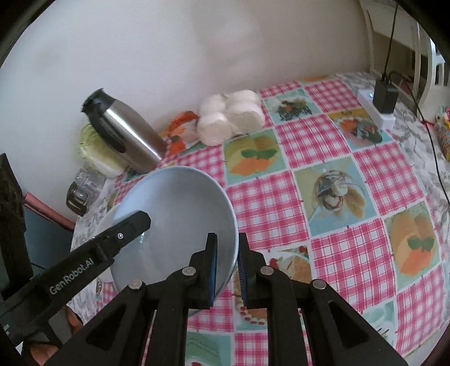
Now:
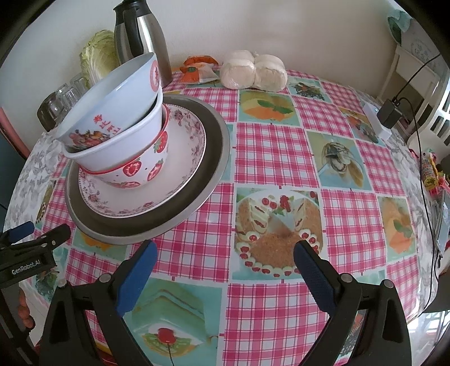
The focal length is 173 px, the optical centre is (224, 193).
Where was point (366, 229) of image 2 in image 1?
[368, 266]
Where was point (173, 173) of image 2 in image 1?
hidden
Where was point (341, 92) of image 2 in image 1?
[329, 89]
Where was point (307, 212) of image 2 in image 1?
[296, 268]
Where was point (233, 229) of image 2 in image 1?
[233, 294]
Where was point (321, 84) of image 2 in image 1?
[305, 91]
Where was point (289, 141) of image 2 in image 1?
[276, 193]
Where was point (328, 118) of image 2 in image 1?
[318, 140]
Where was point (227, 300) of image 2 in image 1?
[234, 344]
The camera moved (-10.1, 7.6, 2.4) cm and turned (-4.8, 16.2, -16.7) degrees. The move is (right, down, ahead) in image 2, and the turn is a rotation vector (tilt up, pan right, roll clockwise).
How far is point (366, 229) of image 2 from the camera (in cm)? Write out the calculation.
Same point in image 1: (368, 266)
Lens distortion: too large to triangulate
Depth by eye ≈ 18.8 cm
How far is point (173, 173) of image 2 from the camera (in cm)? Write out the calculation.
Same point in image 1: hidden, so can't triangulate
Depth by eye ≈ 20.2 cm
